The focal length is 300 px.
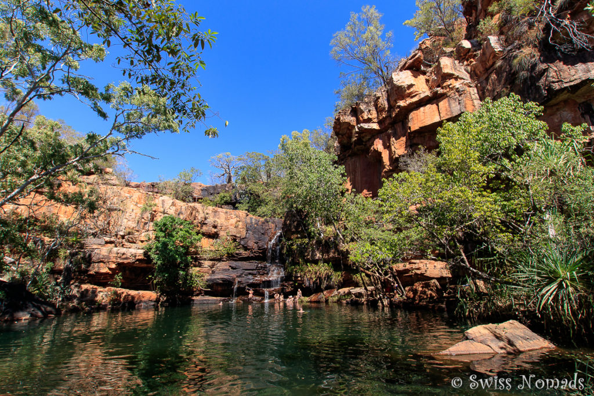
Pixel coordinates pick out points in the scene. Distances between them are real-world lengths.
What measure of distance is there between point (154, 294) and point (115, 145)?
12.4 meters

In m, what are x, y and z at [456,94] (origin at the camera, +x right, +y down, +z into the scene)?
(12.27, -8.00, 23.34)

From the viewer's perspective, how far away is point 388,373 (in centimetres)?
646

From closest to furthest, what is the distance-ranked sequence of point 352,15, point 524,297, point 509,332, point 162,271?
point 509,332 < point 524,297 < point 162,271 < point 352,15

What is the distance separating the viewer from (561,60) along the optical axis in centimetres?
1714

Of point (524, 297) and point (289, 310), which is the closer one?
point (524, 297)

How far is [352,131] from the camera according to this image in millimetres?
31016

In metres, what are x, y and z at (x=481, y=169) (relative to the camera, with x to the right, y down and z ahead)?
(7.76, -1.22, 12.77)

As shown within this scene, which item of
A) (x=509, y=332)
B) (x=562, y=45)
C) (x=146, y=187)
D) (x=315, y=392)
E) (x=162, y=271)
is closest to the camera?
(x=315, y=392)

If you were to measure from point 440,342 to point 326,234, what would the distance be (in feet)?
58.7

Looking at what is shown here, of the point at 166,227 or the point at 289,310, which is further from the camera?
the point at 166,227

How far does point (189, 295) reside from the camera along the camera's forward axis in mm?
24906

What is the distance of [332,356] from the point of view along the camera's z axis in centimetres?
785

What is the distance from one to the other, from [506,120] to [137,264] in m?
25.9

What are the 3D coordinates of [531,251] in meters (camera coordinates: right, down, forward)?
(7.28, 1.66, 9.42)

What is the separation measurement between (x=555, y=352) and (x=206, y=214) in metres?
27.1

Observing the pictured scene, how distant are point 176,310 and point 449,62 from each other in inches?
1085

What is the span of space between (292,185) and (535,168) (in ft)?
59.7

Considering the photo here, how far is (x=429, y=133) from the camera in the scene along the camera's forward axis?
25.5 m

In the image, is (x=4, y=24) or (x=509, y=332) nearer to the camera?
(x=509, y=332)

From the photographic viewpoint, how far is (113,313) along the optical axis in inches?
727

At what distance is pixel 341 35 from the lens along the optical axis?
106ft

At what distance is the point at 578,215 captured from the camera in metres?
10.2
